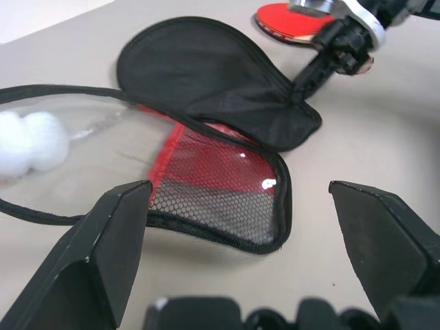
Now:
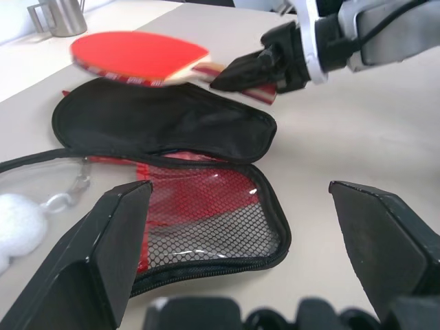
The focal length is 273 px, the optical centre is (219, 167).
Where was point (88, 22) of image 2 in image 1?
out of view
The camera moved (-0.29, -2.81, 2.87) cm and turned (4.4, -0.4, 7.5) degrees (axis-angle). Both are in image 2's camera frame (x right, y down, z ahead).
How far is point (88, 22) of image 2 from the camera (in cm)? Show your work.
Same point in image 1: out of view, so can't triangulate
Depth ≈ 62.8 cm
